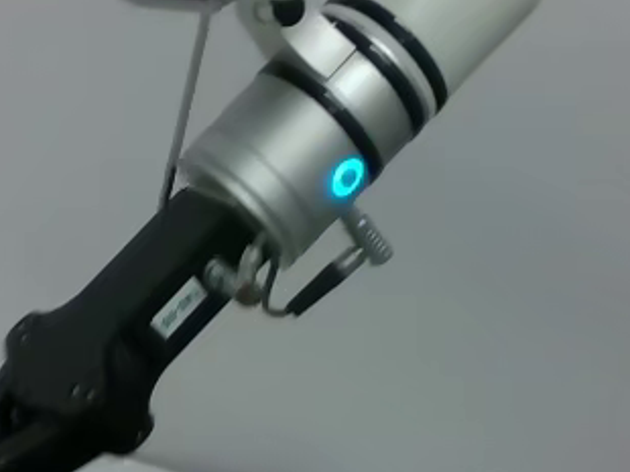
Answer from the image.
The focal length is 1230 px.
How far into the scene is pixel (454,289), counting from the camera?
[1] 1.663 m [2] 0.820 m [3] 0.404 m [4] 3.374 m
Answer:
[2] 0.820 m
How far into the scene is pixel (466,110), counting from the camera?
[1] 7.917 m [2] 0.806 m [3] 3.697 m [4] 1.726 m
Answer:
[2] 0.806 m
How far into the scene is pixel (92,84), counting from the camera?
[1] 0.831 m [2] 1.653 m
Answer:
[1] 0.831 m
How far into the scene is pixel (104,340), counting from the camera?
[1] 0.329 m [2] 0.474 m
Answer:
[2] 0.474 m
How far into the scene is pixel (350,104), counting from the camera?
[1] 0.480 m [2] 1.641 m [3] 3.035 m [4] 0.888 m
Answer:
[1] 0.480 m
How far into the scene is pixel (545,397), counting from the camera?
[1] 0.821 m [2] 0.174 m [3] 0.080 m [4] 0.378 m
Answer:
[1] 0.821 m
